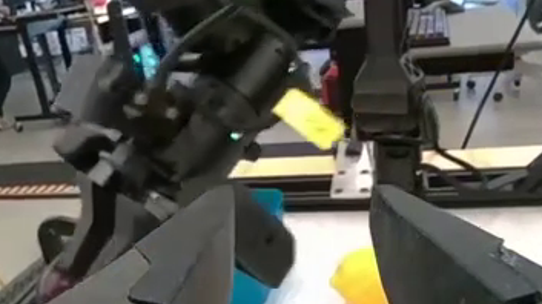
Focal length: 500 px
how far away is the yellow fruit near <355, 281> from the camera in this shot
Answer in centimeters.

42

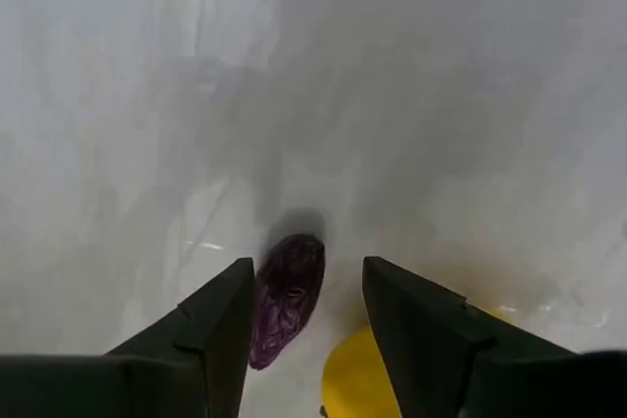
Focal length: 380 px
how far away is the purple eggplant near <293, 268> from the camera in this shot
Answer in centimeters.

11

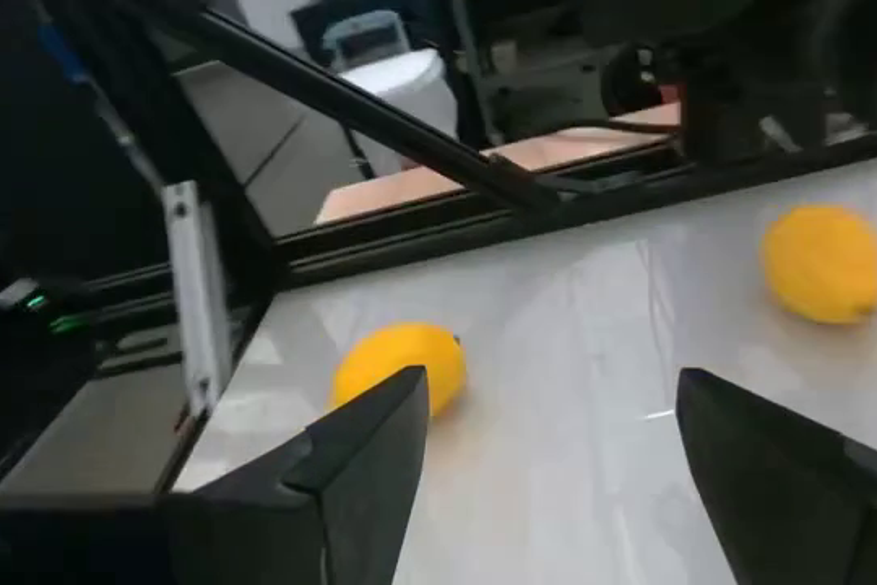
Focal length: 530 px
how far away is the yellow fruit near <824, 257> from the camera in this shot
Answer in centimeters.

24

